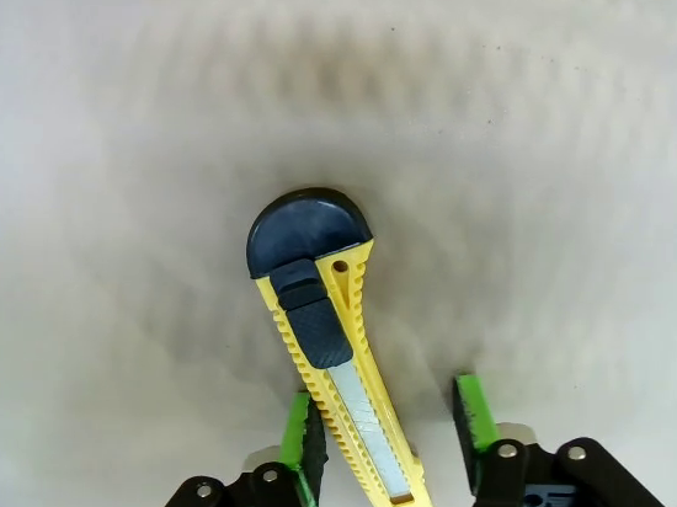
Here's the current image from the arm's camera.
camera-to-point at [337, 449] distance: 16.1cm.
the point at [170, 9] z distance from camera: 11.1cm.
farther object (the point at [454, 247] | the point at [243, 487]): The point at [454, 247].
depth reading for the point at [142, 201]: 13.1cm.
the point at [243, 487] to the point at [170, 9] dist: 13.3cm.
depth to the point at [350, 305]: 13.0cm.
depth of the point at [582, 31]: 10.8cm.
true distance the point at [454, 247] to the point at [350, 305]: 3.6cm.
